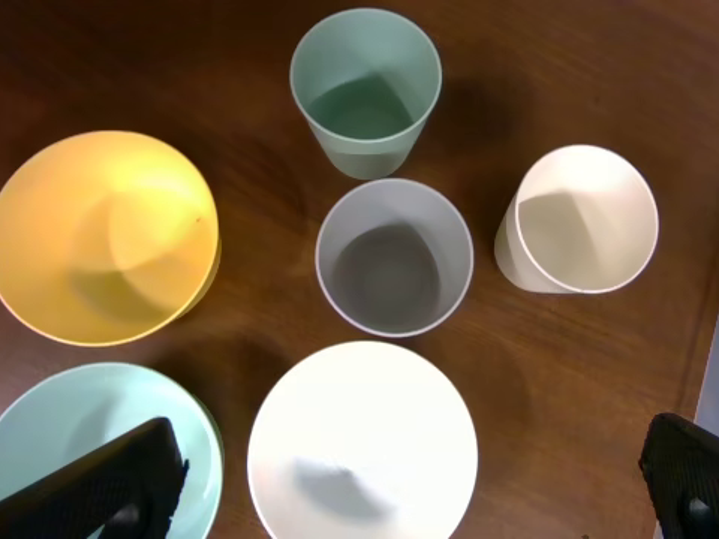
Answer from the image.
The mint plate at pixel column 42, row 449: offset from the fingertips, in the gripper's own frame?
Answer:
Left: 20.6 centimetres, down: 13.3 centimetres and forward: 12.3 centimetres.
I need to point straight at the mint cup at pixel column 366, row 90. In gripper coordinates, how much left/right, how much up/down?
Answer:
Left: 3.3 centimetres and up: 3.9 centimetres.
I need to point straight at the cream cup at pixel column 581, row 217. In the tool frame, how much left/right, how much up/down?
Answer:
Right: 10.4 centimetres and down: 3.3 centimetres.
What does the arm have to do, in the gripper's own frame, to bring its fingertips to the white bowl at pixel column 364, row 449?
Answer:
Left: 3.2 centimetres, down: 15.3 centimetres and forward: 14.4 centimetres.
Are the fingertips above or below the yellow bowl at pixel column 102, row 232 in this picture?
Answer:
Below.
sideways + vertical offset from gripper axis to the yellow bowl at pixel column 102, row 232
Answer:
Left: 19.7 centimetres and down: 3.9 centimetres.
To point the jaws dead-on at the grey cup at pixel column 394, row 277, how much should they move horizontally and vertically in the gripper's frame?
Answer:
Left: 1.5 centimetres and down: 7.0 centimetres.
